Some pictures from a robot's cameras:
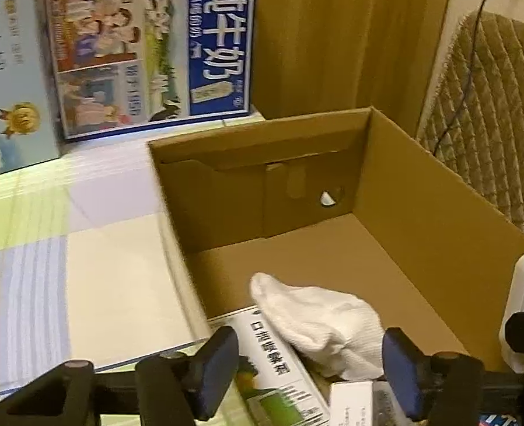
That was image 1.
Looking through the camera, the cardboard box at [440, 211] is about 0.336 metres away.
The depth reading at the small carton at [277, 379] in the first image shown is 0.282 metres.
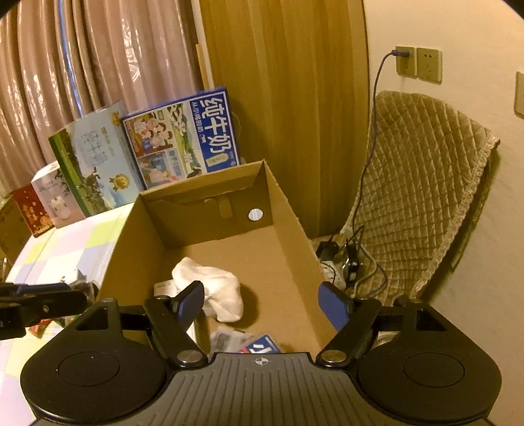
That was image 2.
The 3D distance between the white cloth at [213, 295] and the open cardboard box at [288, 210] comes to 0.132 metres.
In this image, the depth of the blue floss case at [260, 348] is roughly 0.228 metres.
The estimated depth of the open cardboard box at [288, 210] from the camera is 0.273 metres.
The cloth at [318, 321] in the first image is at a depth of 0.282 metres.
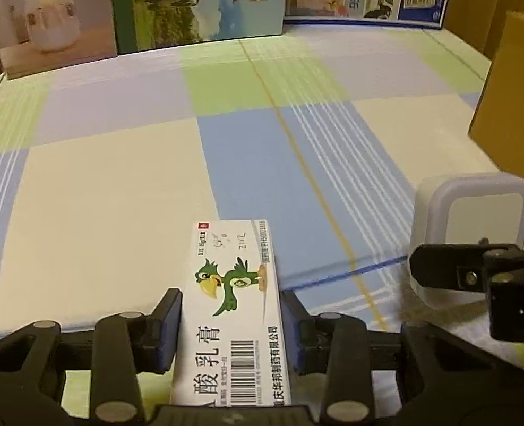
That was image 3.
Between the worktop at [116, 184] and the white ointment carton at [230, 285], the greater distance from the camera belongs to the worktop.
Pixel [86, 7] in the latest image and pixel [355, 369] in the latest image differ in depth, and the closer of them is pixel [355, 369] in the latest image.
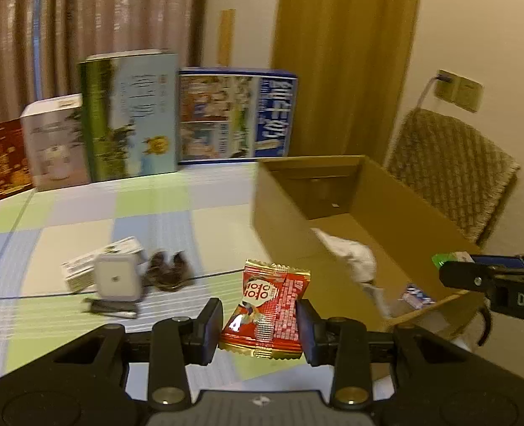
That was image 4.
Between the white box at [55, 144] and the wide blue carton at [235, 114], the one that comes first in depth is the white box.
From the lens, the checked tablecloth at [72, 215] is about 0.523 metres away.
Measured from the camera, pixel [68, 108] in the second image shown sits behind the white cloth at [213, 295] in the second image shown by 0.780 metres.
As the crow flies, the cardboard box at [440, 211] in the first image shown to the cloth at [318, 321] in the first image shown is 0.142 metres.
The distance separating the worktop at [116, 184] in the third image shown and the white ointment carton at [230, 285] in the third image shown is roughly 0.151 metres.
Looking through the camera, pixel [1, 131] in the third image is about 0.301 metres away.
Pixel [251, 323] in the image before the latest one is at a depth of 0.141 metres.
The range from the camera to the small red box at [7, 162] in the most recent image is 0.508 metres.
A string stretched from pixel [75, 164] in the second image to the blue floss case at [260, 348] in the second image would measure 0.626 metres.
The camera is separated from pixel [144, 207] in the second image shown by 0.372 metres.
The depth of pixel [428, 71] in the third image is 0.426 metres.
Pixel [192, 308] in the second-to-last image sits 0.145 metres from the camera.
